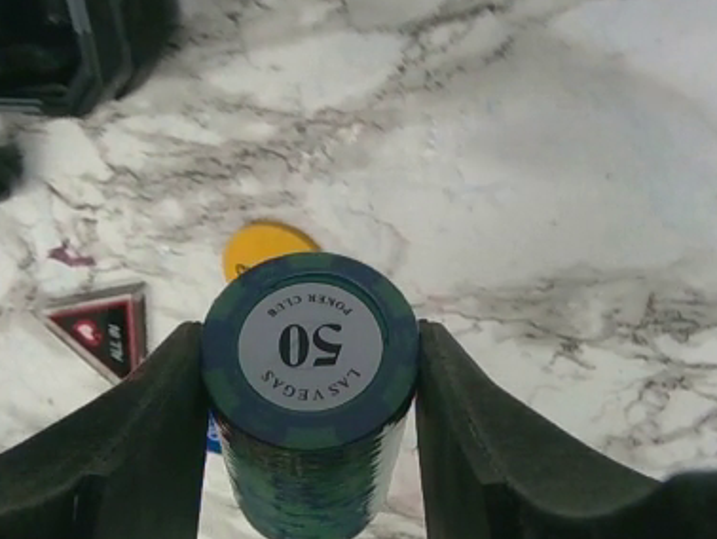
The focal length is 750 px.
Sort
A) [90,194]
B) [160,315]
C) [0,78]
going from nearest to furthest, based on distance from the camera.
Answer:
1. [0,78]
2. [90,194]
3. [160,315]

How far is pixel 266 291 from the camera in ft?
0.439

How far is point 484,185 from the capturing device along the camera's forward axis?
24.8 cm

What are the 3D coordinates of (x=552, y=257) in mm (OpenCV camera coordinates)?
(66, -4, 253)

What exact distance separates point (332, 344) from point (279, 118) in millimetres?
153

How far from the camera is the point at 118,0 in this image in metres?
0.221

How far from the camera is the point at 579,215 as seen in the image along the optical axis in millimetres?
242

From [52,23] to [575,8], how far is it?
0.168 metres

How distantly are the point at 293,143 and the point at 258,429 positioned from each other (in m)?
0.164

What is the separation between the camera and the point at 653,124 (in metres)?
0.218

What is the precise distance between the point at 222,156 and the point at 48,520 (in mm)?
233

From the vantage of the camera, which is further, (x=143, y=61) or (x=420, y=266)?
(x=420, y=266)

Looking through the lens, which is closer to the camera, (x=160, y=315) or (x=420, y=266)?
(x=420, y=266)

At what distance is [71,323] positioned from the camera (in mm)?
355

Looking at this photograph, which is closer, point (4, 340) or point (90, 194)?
point (90, 194)

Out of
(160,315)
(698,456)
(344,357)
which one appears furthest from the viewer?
(160,315)

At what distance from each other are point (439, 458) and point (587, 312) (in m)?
0.175

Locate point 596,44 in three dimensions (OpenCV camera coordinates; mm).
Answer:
(69, -65, 213)

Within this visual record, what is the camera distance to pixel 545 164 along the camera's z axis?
23.7 cm

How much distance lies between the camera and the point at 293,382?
0.406ft

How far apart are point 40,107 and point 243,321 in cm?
14.3

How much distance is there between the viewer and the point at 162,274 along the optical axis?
0.326m

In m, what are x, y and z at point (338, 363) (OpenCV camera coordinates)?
(-0.003, 0.016, 0.126)
